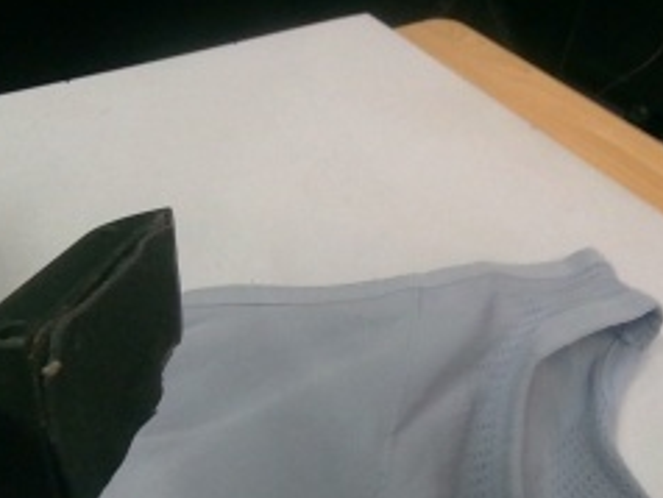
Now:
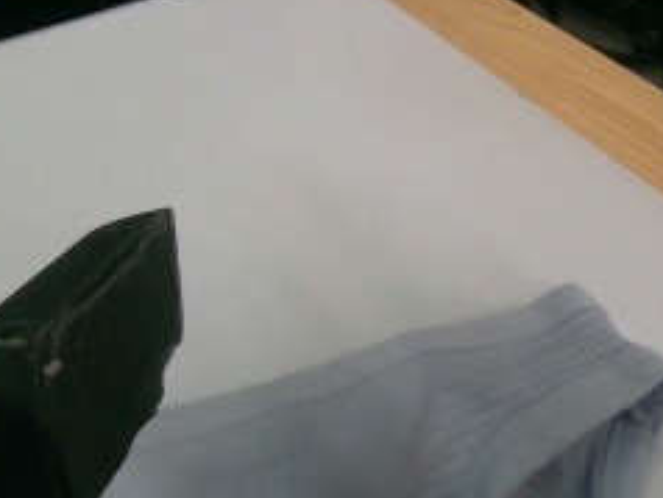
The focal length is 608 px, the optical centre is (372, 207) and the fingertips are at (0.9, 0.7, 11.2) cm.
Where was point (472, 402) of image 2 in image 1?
[523, 307]
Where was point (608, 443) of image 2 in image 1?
[606, 355]
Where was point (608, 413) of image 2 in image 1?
[605, 321]
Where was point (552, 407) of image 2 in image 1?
[565, 316]
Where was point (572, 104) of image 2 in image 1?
[572, 138]
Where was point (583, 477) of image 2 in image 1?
[587, 374]
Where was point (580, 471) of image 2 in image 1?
[585, 370]
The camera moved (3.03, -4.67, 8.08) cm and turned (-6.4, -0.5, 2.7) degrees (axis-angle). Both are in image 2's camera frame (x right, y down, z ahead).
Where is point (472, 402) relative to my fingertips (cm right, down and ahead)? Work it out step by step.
In image 1: (523, 307)
Lens distortion: small
Corrected for the turn = (523, 307) rotated by (6.4, 0.5, -2.7) degrees = (530, 231)
Parallax in y = 231 − 402 = -171 px
Pixels from centre = 231 − 207 = 24 px
Depth = (focal length × move down − pixels from centre × move ahead) ÷ parallax = (608 × (-4.67) − 24 × 8.08) ÷ (-171) = (-2839.36 − 193.92) ÷ (-171) = -3033.28 ÷ (-171) = 17.7 cm
Right of the camera = (x − centre x) × depth ÷ focal length = (472 − 372) × 17.7 ÷ 608 = 2.9 cm
Down from the camera = (y − centre y) × depth ÷ focal length = (402 − 207) × 17.7 ÷ 608 = 5.7 cm
From the fingertips = (right, down, depth) − fingertips = (2.9, 5.7, 17.7) − (0.9, 0.7, 11.2) = (2.0, 5.0, 6.5) cm
Between the fingers? no
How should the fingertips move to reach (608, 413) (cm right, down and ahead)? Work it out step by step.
In image 1: (605, 321)
Lens distortion: small
Corrected for the turn = (605, 321) rotated by (6.4, 0.5, -2.7) degrees = (611, 241)
Parallax in y = 241 − 413 = -172 px
Pixels from centre = 241 − 207 = 34 px
Depth = (focal length × move down − pixels from centre × move ahead) ÷ parallax = (608 × (-4.67) − 34 × 8.08) ÷ (-172) = (-2839.36 − 274.72) ÷ (-172) = -3114.08 ÷ (-172) = 18.1 cm
Right of the camera = (x − centre x) × depth ÷ focal length = (608 − 372) × 18.1 ÷ 608 = 7.0 cm
Down from the camera = (y − centre y) × depth ÷ focal length = (413 − 207) × 18.1 ÷ 608 = 6.1 cm
From the fingertips = (right, down, depth) − fingertips = (7.0, 6.1, 18.1) − (0.9, 0.7, 11.2) = (6.1, 5.4, 6.9) cm
Between the fingers? no
